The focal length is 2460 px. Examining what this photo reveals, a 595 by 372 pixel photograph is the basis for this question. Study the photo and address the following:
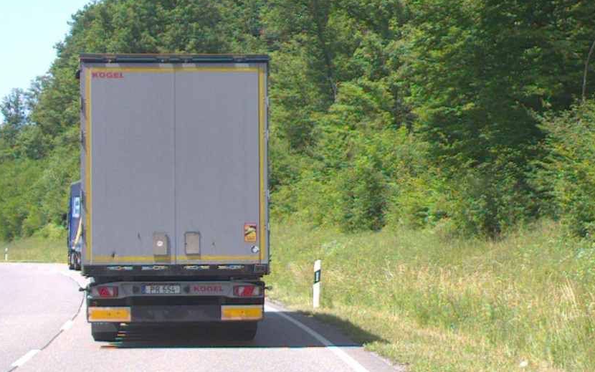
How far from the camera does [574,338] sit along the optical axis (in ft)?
95.8

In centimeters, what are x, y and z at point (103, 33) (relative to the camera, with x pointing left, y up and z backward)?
(254, 198, -3224)

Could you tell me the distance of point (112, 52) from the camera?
32.5 metres

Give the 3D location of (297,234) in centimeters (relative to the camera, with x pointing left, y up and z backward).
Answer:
(0, -64, -3255)

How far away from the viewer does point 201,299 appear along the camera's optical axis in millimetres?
35218

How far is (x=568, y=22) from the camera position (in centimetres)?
7480

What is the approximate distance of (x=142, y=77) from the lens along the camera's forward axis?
1276 inches

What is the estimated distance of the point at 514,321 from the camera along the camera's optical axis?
1417 inches

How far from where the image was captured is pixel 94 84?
3224 centimetres

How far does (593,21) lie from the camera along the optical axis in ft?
242

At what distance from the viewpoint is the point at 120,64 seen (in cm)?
3249
